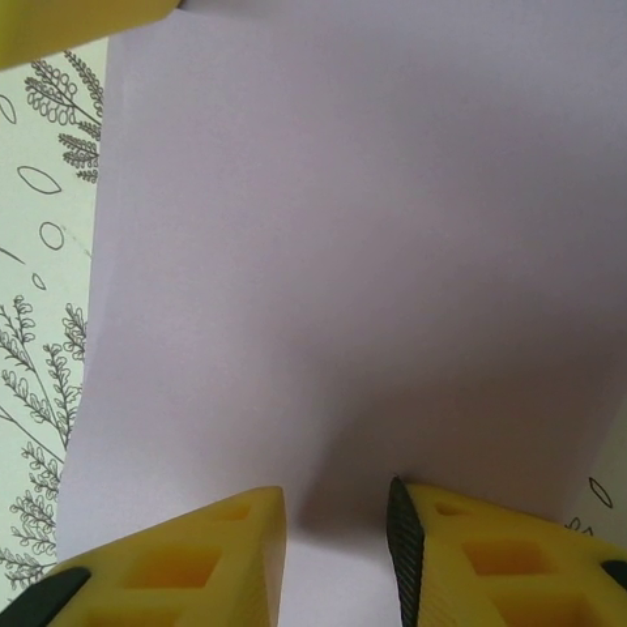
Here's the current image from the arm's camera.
Which direction and how far sideways to align the fingertips with the paper near (399, 227), in mm? Number only. Count right as positive.
+9
The paper near (399, 227): how far in front of the fingers, along the direction the hand points, in mm? Number only.
9
Up or down, going by the wrist camera, to point the end effector at the paper near (399, 227)?
up
